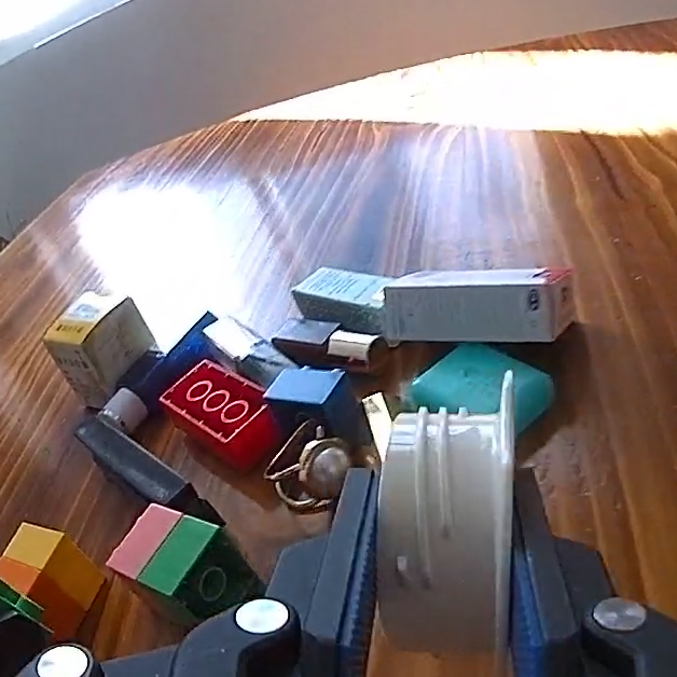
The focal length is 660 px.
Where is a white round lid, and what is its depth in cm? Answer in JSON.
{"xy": [444, 534], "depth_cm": 9.9}
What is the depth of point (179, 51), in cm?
128.7
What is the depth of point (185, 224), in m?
0.545
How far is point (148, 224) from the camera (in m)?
0.580
